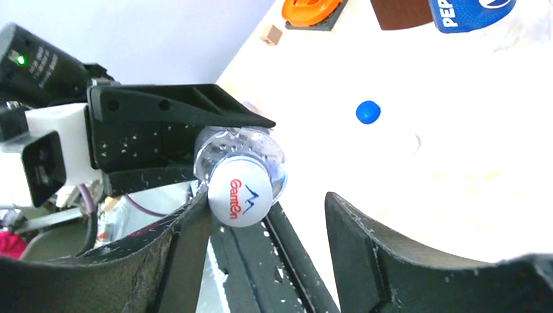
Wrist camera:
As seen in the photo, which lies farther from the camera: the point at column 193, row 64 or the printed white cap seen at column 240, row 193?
The point at column 193, row 64
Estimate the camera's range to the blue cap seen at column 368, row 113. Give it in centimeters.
~36.0cm
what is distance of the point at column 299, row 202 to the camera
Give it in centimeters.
~40.5cm
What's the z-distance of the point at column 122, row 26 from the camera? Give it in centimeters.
~61.0cm
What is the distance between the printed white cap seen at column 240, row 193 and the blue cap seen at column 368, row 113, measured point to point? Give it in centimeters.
~27.3cm
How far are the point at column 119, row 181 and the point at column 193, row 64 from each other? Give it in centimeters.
~58.9cm
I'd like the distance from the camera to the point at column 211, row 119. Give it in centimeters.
~20.7cm
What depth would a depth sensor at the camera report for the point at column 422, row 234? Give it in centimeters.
~28.3cm
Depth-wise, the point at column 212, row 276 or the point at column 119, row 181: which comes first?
The point at column 119, row 181
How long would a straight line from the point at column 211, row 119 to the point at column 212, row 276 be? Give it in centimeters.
~34.7cm
